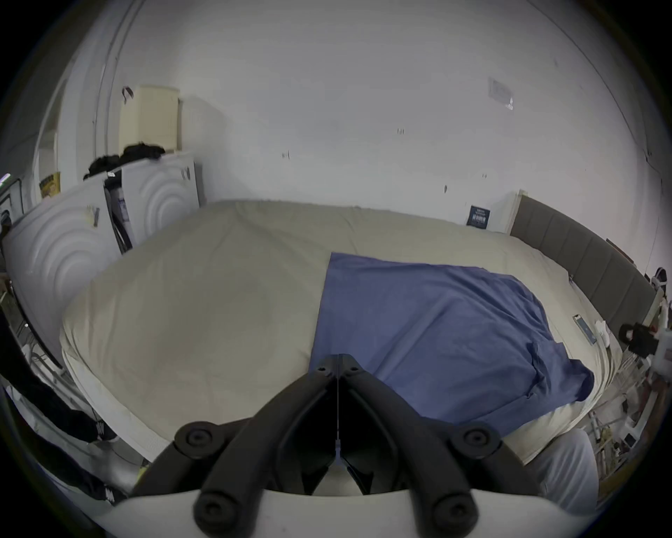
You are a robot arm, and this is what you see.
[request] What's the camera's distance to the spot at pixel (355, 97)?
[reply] 32.0 inches, roughly.
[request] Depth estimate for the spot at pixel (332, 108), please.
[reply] Looks like 33.7 inches.
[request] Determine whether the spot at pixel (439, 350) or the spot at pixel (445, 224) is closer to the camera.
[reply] The spot at pixel (439, 350) is closest.
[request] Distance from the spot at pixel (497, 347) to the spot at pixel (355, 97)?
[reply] About 48.5 inches.
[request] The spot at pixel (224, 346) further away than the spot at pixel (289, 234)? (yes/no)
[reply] No.
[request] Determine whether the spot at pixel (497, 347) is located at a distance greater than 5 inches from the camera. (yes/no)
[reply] Yes.
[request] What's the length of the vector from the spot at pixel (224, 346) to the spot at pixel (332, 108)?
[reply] I get 46.2 inches.
